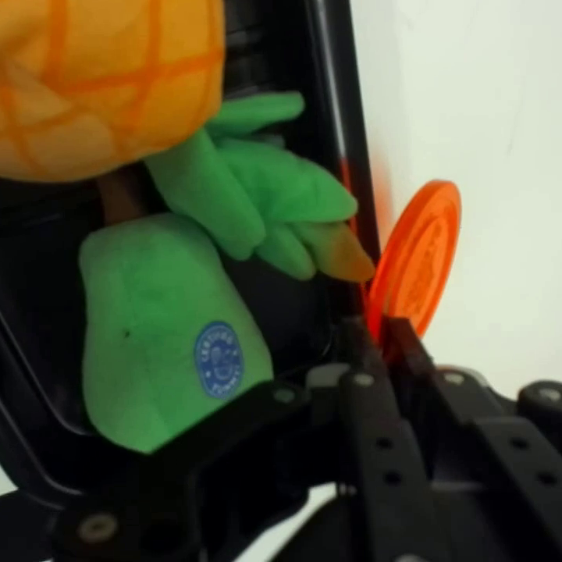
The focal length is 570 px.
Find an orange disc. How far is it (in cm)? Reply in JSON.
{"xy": [400, 272], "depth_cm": 17.6}
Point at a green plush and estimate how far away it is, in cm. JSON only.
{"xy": [175, 348], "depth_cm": 15.9}
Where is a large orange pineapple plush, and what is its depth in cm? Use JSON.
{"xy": [36, 90], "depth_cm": 9.9}
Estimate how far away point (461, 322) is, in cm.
27.2
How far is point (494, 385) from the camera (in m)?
0.30
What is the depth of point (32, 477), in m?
0.20
